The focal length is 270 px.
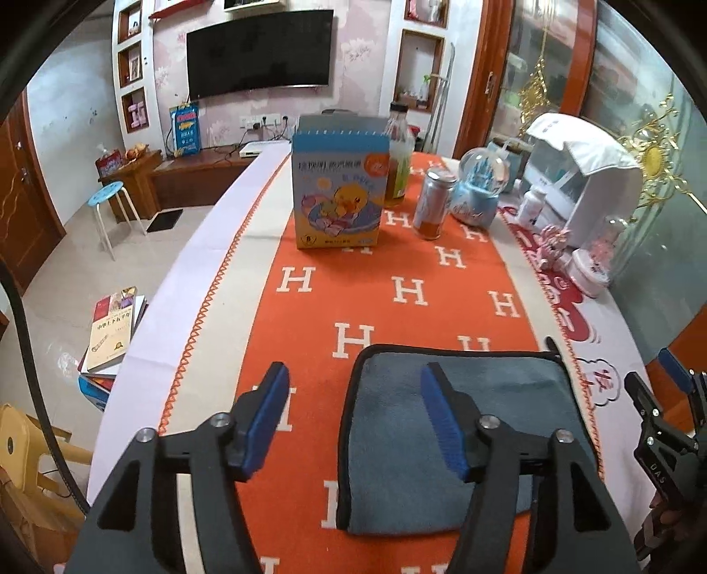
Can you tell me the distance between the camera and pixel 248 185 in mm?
540

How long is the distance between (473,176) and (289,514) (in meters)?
0.576

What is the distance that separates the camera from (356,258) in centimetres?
39.7

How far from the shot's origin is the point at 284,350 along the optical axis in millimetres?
289

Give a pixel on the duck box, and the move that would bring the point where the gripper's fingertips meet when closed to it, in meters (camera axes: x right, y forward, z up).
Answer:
(340, 194), offset (-0.014, 0.208, 0.172)

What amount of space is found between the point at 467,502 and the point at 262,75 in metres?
2.281

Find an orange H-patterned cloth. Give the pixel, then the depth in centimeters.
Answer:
(397, 247), 42.4 centimeters

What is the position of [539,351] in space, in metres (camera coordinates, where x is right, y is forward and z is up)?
(0.263, 0.309, -0.073)

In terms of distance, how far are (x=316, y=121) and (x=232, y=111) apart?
2.034 metres

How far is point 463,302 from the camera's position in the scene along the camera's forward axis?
358 millimetres

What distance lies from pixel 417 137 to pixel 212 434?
75.48 inches

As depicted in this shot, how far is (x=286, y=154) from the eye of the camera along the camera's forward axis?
2.221 feet

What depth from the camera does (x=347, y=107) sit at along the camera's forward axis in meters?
1.646

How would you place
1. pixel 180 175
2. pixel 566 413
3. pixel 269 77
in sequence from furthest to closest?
pixel 180 175
pixel 269 77
pixel 566 413

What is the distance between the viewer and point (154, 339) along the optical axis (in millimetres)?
277

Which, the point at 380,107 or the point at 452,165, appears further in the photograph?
the point at 380,107

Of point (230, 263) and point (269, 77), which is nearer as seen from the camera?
point (230, 263)

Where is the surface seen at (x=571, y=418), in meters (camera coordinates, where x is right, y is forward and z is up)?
(0.268, 0.226, -0.146)

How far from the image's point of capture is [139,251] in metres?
1.486
